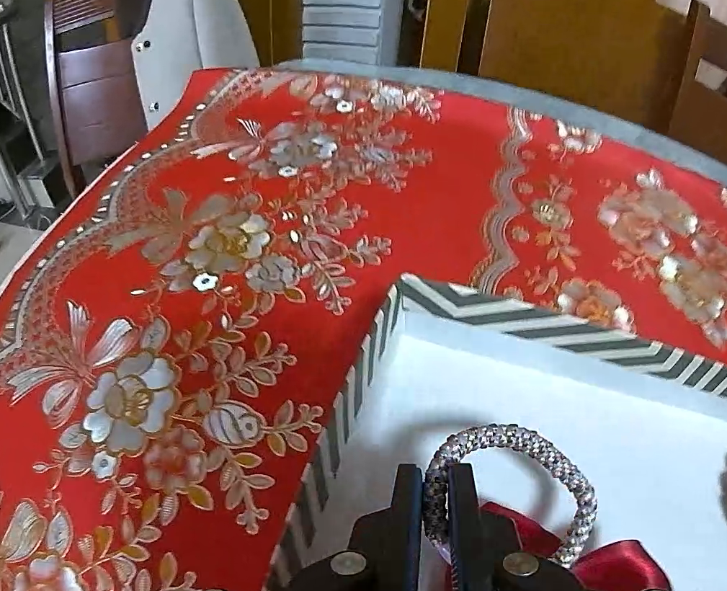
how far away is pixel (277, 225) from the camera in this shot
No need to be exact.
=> roughly 0.25 m
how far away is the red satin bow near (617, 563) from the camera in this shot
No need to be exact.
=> roughly 0.10 m
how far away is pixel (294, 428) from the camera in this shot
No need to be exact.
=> roughly 0.17 m
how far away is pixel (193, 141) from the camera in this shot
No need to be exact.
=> roughly 0.33 m
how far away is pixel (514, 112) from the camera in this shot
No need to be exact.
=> roughly 0.33 m
